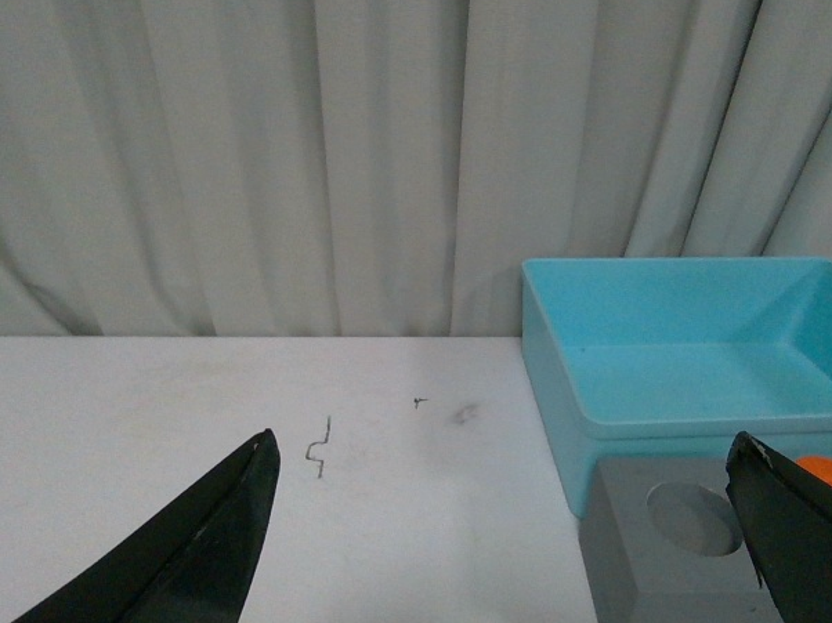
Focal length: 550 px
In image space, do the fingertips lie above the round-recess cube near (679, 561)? yes
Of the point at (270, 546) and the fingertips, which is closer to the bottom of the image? the point at (270, 546)
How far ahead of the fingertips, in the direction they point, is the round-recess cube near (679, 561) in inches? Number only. 4.1
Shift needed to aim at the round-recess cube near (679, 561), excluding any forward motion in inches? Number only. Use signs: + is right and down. +4.4, +7.0
